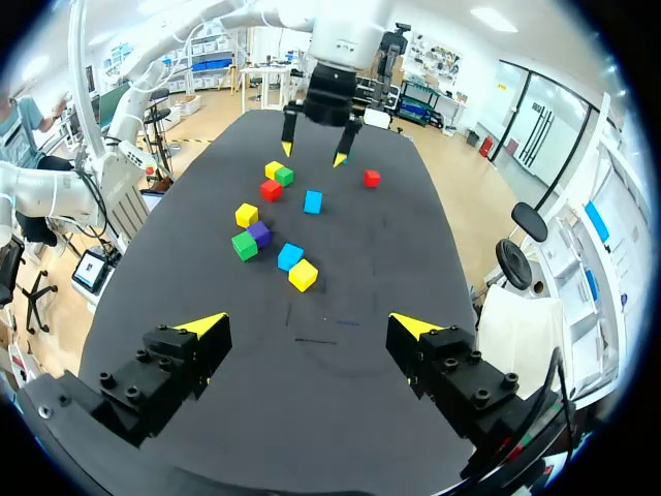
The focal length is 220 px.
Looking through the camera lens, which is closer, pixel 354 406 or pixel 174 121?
pixel 354 406

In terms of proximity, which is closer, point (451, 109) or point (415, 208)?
point (415, 208)

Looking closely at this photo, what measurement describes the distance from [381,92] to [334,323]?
266.8 centimetres

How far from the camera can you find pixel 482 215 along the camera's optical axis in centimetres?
186.8

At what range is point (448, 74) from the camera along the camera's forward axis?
278.6cm

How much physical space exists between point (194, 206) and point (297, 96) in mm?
3827

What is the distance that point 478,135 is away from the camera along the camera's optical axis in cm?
320.1

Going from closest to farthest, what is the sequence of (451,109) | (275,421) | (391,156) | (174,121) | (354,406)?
(275,421), (354,406), (391,156), (174,121), (451,109)

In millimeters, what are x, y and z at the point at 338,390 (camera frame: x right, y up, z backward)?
(29, -198, -238)

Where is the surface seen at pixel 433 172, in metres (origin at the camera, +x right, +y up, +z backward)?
(1.367, 0.796, -2.199)

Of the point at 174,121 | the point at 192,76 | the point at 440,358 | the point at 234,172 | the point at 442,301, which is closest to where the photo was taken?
the point at 440,358

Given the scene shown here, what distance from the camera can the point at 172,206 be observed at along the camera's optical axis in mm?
391

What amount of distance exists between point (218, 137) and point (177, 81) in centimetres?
472.9

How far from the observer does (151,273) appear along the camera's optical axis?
0.294 metres

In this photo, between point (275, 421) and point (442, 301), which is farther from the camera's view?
point (442, 301)

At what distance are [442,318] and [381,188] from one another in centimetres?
33.4

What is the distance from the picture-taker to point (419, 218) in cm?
46.6

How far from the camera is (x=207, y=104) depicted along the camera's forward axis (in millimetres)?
2811

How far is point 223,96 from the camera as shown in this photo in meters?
3.110

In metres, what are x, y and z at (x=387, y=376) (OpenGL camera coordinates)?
(0.102, -0.193, -0.254)

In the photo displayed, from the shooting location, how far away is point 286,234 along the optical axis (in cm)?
38.7

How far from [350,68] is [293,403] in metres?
0.452

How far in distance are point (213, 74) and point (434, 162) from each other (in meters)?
4.411
